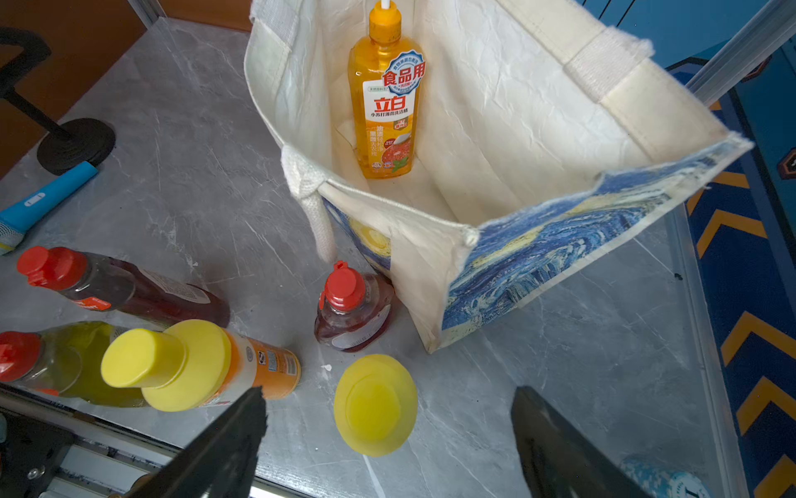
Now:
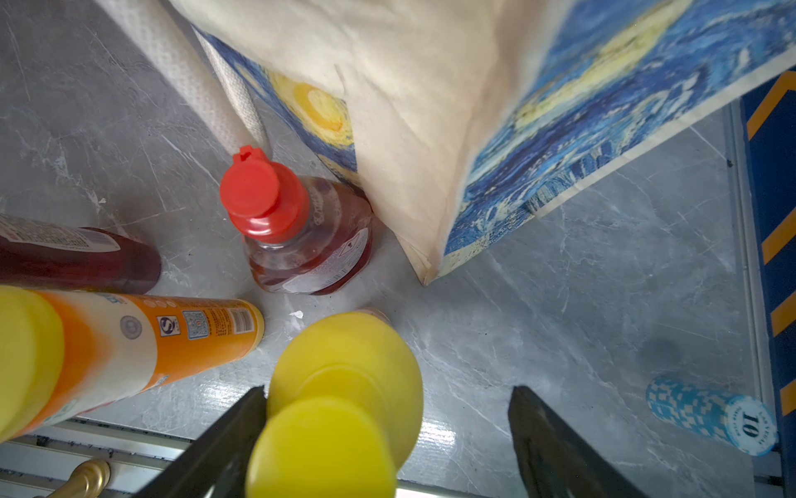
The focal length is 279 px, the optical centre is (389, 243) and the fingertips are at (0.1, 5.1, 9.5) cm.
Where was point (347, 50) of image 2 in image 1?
[395, 223]
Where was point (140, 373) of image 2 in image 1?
[246, 385]
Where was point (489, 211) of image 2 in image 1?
[472, 302]
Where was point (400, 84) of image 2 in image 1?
[419, 242]
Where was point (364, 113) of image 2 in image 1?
[399, 246]
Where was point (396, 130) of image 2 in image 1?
[416, 257]
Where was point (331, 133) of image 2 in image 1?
[377, 248]
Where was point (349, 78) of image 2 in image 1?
[394, 232]
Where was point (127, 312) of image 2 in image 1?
[248, 344]
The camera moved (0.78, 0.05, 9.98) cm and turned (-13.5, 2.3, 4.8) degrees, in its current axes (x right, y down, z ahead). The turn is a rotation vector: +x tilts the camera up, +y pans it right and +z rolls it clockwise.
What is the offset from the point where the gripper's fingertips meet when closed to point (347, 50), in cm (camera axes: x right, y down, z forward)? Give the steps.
Match in image 1: (395, 223)
Lens distortion: small, but non-square pixels can throw off triangulation
Depth by eye ≈ 9.2 cm
Right of the camera ≈ -1.4 cm
Down from the camera ≈ -5.9 cm
Offset = (right, down, depth) - fingertips = (-1.4, -5.9, 9.2) - (0.1, 5.1, 9.5) = (-1.5, -11.0, -0.3) cm
Between the fingers? no
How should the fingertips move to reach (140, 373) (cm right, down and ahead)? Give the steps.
Match in image 1: (246, 385)
Lens distortion: small
Corrected for the turn = (246, 385) rotated by (13.5, -2.3, -4.8) degrees = (254, 323)
Disparity in x = 254 - 140 = 114 px
Pixels from centre = 254 - 389 = -135 px
Depth = (focal length · move right - pixels from centre · move ahead) / disparity = (279 · 0.78 - (-135) · 9.98) / 114 = (217.62 - (-1347.3)) / 114 = 1564.92 / 114 = 13.7 cm
Right of the camera ≈ -12.2 cm
Down from the camera ≈ 6.0 cm
Offset = (right, down, depth) - fingertips = (-12.2, 6.0, 13.7) - (0.1, 5.1, 9.5) = (-12.3, 0.9, 4.2) cm
Between the fingers? no
